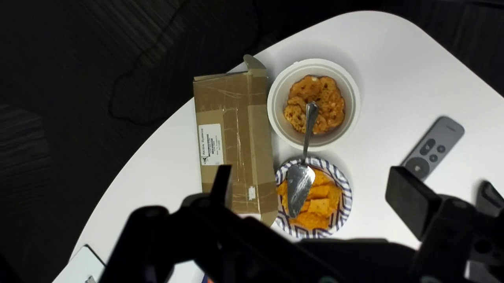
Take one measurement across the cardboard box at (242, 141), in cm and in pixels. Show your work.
Physical span ≈ 14.0 cm
Endpoints: (199, 145), (270, 139)
Span in pixels = √((270 - 199)² + (145 - 139)²) = 71 px
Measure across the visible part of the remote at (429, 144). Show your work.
Physical span ≈ 4.7 cm
Endpoints: (422, 138), (444, 156)
Span in pixels = √((444 - 422)² + (156 - 138)²) = 28 px
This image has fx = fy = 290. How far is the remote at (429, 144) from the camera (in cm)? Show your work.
Distance = focal length · physical span / span in pixels = 290 · 4.7 / 28 = 48.7 cm
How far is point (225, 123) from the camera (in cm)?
52.5
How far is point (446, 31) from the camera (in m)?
1.15
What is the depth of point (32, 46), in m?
1.71
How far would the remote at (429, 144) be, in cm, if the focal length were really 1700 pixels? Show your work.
Distance = focal length · physical span / span in pixels = 1700 · 4.7 / 28 = 285.4 cm
